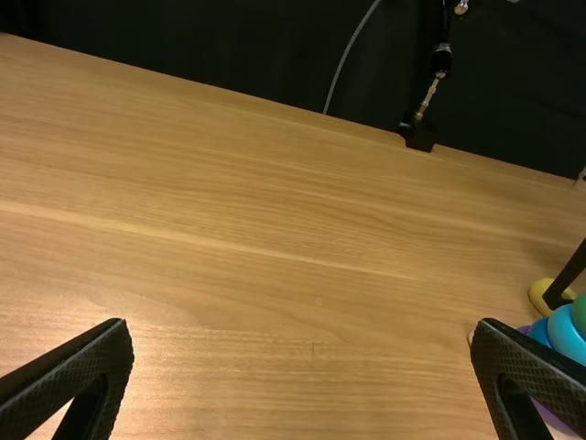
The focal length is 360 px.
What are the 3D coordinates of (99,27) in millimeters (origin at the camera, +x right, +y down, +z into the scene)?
(-324, -314, 584)

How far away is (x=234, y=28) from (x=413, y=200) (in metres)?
0.404

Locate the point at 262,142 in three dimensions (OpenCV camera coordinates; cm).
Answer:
(-4.4, -9.9, 46.7)

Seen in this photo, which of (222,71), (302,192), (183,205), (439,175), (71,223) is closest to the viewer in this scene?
(71,223)

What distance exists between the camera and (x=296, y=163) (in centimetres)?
45.1

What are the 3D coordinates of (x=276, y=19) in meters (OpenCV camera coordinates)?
(-0.033, -0.323, 0.579)

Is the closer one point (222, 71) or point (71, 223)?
point (71, 223)

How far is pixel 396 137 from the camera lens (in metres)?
0.613

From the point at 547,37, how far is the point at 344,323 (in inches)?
26.43

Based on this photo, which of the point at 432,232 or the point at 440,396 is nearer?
the point at 440,396

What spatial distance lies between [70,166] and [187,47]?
362 mm

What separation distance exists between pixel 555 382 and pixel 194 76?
2.202 feet

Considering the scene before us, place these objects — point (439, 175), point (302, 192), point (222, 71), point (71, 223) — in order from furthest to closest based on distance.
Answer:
point (222, 71) → point (439, 175) → point (302, 192) → point (71, 223)

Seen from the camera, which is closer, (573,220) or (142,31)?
(573,220)

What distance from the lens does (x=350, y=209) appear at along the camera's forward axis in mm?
404

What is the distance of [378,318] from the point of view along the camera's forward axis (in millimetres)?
292

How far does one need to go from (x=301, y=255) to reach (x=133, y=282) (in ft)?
0.462

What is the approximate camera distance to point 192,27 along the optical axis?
58.5cm

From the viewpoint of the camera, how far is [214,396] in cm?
21.1

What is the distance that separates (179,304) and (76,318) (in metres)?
0.063

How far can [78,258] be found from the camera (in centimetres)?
25.8

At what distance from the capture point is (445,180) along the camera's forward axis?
0.531 metres

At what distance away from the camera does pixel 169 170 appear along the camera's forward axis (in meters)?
0.370
